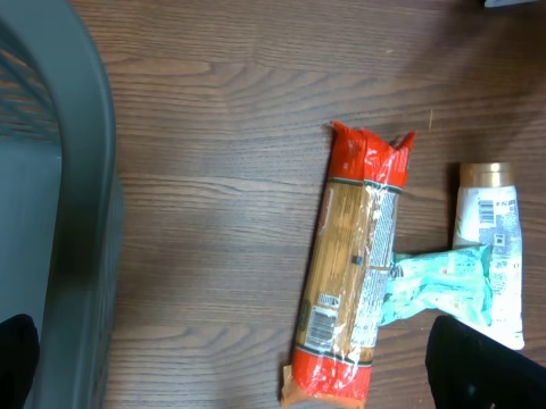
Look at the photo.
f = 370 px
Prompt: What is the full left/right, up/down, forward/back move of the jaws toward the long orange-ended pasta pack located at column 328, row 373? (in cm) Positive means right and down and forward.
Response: [+10.4, +24.7, +19.2]

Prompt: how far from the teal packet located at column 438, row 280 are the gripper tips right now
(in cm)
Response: 37.2

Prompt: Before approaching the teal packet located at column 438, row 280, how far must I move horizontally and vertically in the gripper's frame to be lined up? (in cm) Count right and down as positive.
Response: [+22.4, +16.9]

